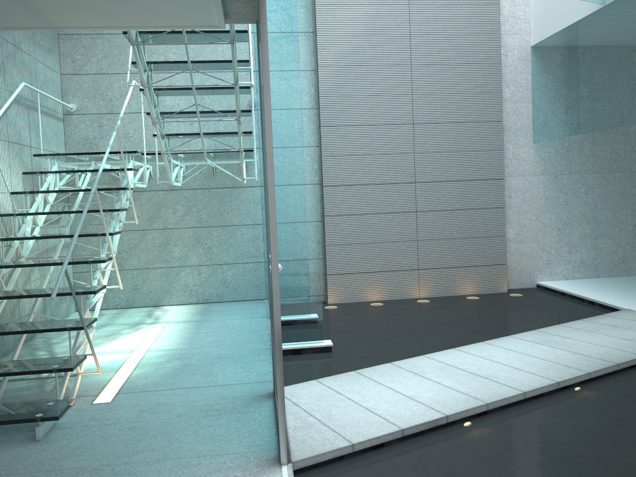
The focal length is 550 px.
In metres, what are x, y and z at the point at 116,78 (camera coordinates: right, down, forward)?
(-2.06, -1.44, 5.64)

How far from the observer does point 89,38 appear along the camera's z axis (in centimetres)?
559

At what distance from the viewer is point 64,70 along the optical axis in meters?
5.58

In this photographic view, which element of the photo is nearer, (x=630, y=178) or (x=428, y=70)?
(x=428, y=70)

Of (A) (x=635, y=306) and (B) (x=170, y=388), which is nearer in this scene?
(B) (x=170, y=388)

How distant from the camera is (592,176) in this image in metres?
6.29

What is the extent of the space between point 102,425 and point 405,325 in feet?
8.89

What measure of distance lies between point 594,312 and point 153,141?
4.55m

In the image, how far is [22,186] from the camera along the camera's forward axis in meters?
4.54

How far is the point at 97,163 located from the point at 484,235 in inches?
156

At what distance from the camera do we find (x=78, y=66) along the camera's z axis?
559 cm

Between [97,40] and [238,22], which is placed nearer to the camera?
[238,22]

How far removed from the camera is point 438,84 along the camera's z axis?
5.85 meters

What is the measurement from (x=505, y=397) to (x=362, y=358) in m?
1.19

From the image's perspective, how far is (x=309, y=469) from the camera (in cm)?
231

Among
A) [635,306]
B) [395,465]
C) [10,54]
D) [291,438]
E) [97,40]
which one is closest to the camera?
[395,465]

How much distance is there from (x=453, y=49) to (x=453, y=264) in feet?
7.51

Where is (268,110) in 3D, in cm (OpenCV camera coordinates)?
(-20, -43, 218)

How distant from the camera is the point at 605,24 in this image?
15.9 feet

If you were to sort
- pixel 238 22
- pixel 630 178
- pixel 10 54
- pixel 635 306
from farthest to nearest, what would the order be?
pixel 630 178 → pixel 635 306 → pixel 10 54 → pixel 238 22

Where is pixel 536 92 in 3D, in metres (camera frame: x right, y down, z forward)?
(2.41, -1.41, 6.08)

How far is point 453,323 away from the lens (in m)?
4.74

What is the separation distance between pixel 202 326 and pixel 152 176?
181cm
